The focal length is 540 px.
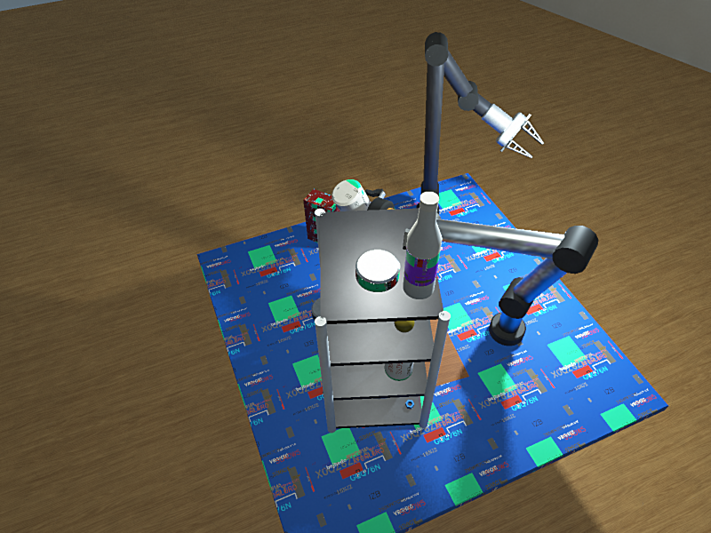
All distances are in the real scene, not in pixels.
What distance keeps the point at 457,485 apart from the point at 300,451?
378 millimetres

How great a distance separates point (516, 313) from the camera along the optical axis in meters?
1.40

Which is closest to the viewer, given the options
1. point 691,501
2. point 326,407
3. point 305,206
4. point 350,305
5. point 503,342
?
point 350,305

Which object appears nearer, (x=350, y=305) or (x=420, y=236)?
(x=420, y=236)

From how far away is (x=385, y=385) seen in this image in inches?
49.31

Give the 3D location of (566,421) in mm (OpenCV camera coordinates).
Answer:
(529, 389, 1364)

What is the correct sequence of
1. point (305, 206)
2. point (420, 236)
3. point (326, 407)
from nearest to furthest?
point (420, 236) → point (326, 407) → point (305, 206)

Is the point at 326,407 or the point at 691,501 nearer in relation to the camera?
the point at 326,407

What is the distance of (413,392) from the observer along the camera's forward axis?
124.0 cm

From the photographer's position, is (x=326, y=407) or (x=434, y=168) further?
(x=434, y=168)

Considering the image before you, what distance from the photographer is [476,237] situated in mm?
1319

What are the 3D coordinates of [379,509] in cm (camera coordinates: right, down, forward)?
(5.3, 55.1, 123.3)

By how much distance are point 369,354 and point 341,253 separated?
0.22m

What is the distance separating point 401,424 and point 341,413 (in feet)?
0.50

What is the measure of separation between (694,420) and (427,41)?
1.81 metres

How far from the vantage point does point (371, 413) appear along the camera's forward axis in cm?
137.1

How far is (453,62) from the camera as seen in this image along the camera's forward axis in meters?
1.44

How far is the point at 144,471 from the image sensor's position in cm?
203.6

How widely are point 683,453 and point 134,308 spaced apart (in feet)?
7.77

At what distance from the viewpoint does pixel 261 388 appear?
1.43 m

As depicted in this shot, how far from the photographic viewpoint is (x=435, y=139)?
1.59 m

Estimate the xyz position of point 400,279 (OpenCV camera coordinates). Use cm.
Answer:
(8.8, 2.5, 106.1)

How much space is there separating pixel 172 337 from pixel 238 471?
27.71 inches
